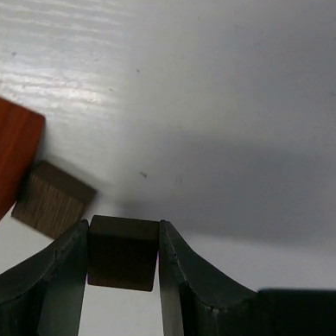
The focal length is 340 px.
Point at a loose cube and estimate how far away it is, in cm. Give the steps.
Location: (52, 200)
Endpoints: (35, 230), (67, 173)
Apparent span = √((67 − 35)² + (230 − 173)²) = 65 px
Physical span ≈ 3.2 cm
Distance from the camera = focal length × physical span ÷ apparent span = 340 × 3.2 ÷ 65 = 16.7 cm
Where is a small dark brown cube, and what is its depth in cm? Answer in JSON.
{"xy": [122, 256], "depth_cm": 14.3}
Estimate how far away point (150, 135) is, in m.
0.15
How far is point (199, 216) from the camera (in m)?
0.17
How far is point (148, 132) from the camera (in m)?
0.15
